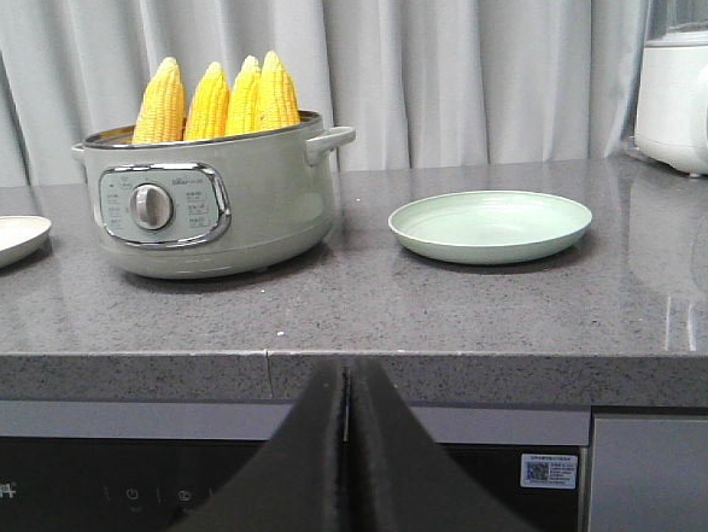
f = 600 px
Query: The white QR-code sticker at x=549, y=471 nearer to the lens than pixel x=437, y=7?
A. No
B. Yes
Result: B.
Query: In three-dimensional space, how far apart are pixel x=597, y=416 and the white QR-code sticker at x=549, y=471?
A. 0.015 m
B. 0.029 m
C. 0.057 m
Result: C.
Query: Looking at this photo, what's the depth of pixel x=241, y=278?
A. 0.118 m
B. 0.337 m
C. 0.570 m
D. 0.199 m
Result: C.
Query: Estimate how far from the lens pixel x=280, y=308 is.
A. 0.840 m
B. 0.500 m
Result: B.
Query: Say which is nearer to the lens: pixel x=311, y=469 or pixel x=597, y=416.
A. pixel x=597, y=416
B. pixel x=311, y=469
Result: B.
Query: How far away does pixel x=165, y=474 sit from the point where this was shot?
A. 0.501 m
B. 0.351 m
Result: A.
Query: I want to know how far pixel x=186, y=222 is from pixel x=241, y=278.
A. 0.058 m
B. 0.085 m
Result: B.
